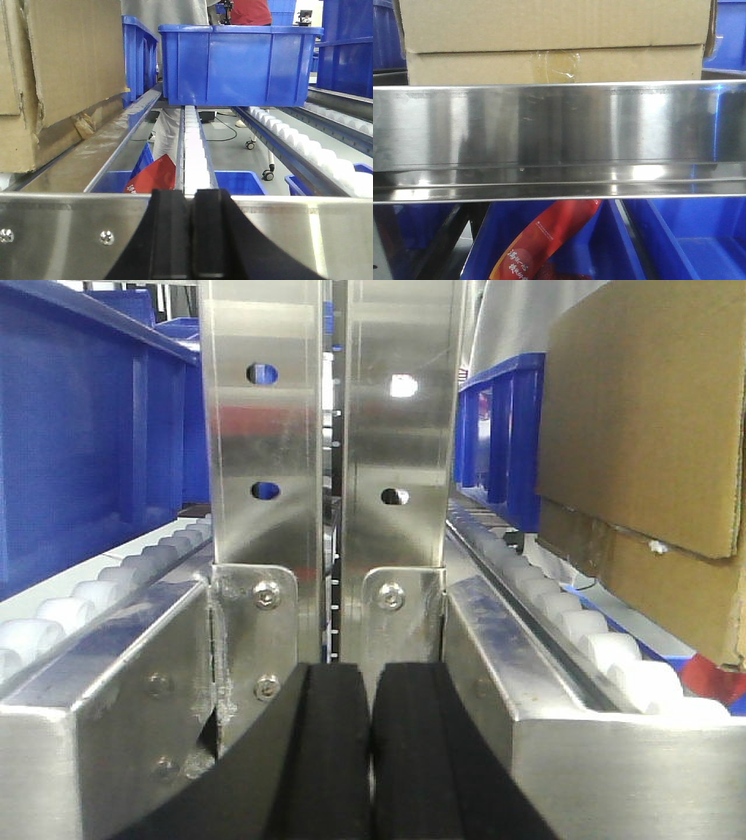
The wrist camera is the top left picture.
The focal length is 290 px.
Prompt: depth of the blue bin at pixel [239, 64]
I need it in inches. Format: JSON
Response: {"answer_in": 25.2}

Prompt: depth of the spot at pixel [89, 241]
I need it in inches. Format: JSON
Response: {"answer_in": 6.4}

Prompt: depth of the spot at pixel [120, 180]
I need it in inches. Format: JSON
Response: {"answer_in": 11.3}

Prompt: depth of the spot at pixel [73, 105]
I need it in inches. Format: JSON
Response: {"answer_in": 11.8}

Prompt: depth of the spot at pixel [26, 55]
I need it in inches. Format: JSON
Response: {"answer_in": 8.7}

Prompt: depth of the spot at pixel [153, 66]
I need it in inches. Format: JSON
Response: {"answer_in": 40.0}

